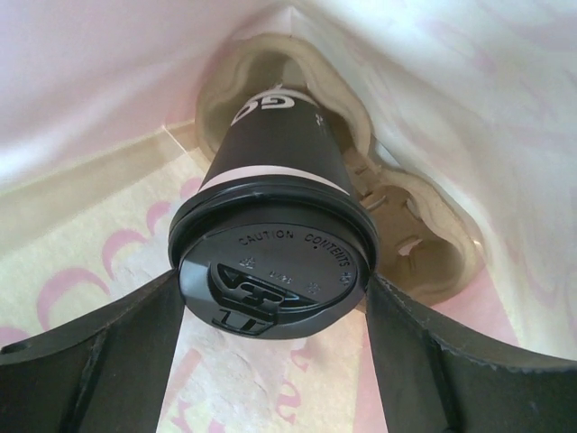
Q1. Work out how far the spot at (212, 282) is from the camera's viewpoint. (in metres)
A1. 0.132

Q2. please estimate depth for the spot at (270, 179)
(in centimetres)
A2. 12.0

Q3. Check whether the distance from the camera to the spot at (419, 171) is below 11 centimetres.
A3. no

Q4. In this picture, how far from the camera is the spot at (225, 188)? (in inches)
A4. 4.8

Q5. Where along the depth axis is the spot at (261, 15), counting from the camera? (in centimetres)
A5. 23.0

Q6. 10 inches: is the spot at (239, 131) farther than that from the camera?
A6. no

